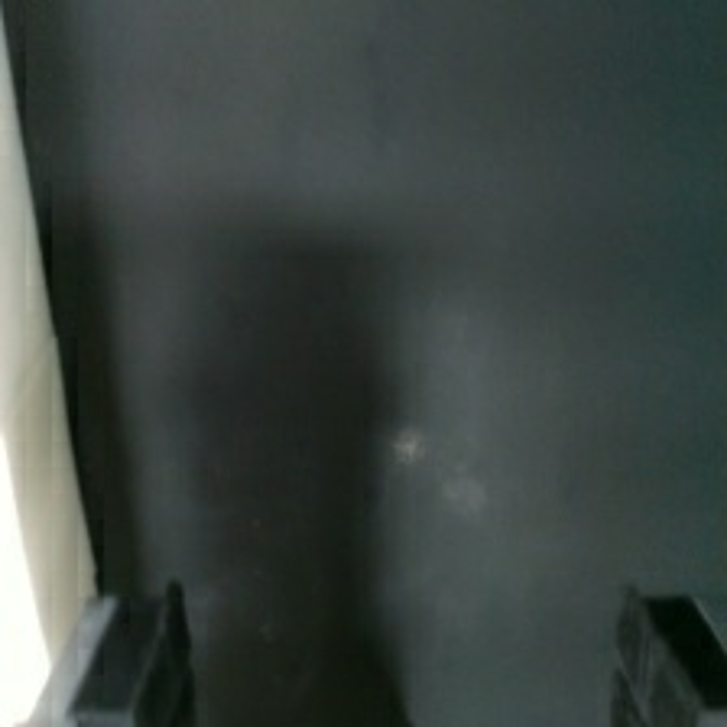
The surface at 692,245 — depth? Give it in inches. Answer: 6.2 inches or so.
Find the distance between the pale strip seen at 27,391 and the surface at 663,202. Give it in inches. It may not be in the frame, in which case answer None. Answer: Straight line: 7.2 inches.
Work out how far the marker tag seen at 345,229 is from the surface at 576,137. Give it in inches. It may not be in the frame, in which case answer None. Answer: None
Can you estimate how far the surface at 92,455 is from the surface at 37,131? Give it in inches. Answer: 2.2 inches
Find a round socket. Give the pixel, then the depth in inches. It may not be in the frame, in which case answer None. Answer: None
